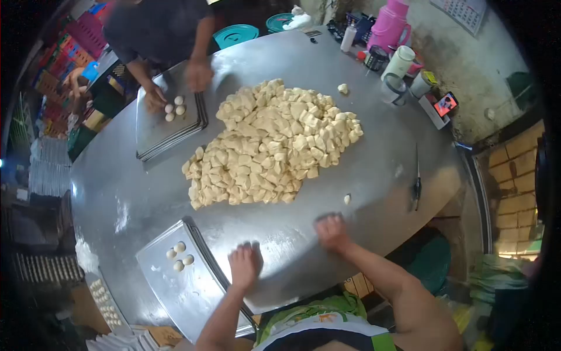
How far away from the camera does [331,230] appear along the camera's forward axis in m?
0.504

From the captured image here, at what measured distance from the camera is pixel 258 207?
0.586 metres

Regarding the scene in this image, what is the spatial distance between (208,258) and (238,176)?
11.83 inches

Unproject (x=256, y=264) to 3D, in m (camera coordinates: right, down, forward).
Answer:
(-0.058, 0.268, 0.510)

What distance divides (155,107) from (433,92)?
1334 mm

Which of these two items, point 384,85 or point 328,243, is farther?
point 384,85

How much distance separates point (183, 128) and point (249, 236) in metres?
0.471

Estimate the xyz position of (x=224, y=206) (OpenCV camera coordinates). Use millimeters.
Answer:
(-172, 96, 588)

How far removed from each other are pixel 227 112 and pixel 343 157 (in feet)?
1.471

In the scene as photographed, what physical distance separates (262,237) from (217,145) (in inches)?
13.36

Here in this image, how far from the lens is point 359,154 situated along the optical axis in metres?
0.601

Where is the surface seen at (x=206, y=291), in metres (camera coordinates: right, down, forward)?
(-0.238, 0.395, 0.503)

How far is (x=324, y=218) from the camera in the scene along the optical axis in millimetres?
548

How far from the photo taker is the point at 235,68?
697 mm

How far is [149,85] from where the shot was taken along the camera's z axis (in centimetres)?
61.3

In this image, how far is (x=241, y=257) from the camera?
1.663 feet

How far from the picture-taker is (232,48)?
748 millimetres

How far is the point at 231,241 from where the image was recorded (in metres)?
0.569

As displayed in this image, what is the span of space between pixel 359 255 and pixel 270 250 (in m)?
0.280
